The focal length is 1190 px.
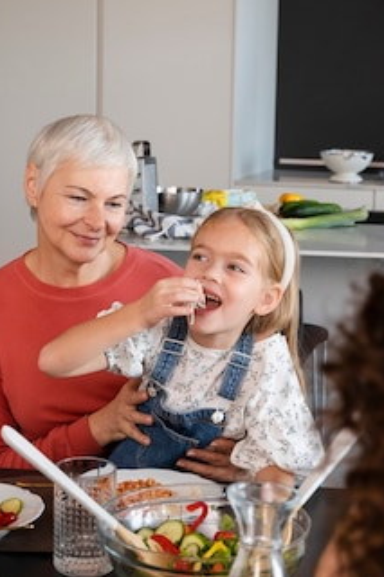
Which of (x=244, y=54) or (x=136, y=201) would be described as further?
(x=244, y=54)

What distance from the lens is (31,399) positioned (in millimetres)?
2125

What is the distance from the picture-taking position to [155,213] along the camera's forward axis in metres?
3.75

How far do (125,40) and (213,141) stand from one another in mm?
561

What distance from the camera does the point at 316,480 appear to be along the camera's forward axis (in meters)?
1.35

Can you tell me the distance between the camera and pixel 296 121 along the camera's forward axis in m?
5.45

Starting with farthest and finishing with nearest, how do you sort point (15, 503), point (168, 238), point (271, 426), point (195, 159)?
point (195, 159) > point (168, 238) > point (271, 426) > point (15, 503)

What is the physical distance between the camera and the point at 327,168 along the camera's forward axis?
17.8ft

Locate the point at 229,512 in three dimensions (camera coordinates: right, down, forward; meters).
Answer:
(0.05, 0.28, 1.50)

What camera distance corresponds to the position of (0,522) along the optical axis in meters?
1.57

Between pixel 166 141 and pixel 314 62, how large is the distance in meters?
0.89

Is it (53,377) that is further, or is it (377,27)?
(377,27)

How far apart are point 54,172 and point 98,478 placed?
2.65 ft

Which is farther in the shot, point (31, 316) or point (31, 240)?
point (31, 240)

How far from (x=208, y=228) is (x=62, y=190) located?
11.4 inches

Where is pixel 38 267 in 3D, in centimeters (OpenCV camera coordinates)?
(-29, -4, 221)

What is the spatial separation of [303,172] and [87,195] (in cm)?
339

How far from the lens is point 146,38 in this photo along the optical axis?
4.91 m

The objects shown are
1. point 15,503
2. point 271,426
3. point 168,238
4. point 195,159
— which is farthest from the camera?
point 195,159

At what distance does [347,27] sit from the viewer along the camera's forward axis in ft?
17.4

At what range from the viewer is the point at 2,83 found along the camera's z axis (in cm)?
505

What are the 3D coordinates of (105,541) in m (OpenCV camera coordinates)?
(-0.10, 0.29, 1.35)

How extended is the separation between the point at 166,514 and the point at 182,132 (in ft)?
11.7
